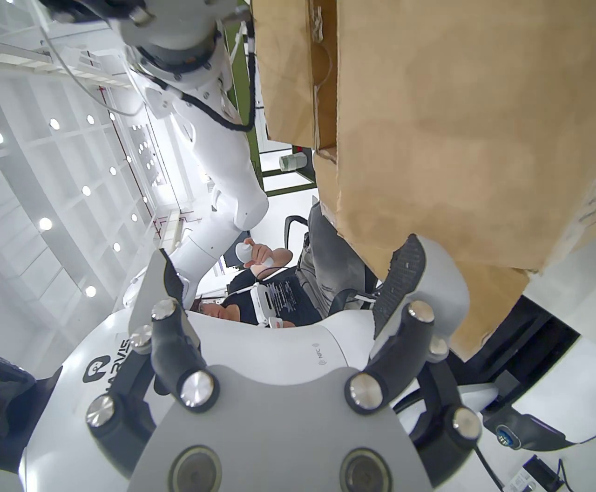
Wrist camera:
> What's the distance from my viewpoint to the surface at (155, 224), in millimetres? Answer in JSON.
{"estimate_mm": 7250}
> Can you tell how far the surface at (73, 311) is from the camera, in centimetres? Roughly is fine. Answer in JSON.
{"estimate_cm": 427}
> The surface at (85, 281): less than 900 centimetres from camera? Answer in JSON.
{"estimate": true}
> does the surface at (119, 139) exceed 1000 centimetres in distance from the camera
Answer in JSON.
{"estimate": false}
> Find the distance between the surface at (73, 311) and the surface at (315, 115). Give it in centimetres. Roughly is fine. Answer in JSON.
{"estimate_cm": 617}
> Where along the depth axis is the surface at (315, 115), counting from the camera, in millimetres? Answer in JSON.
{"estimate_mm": 318}
